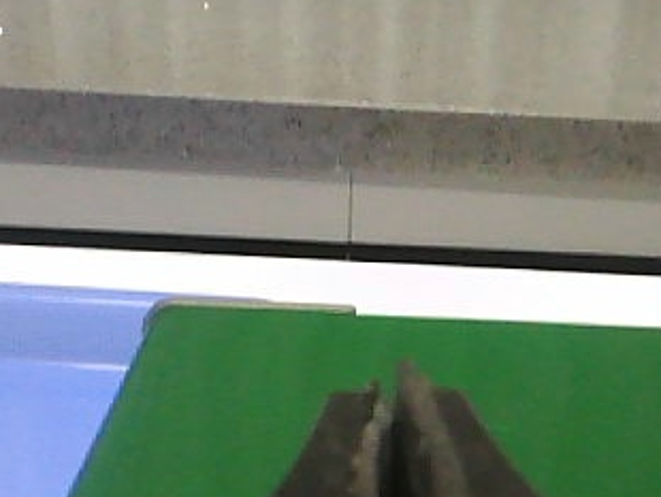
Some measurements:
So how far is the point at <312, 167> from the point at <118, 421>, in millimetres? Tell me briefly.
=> 272mm
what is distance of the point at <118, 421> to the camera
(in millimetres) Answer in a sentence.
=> I'd estimate 344mm.
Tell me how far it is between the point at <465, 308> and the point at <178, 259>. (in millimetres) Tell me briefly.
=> Around 170mm.
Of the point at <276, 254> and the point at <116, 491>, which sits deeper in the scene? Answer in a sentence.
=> I think the point at <276, 254>.
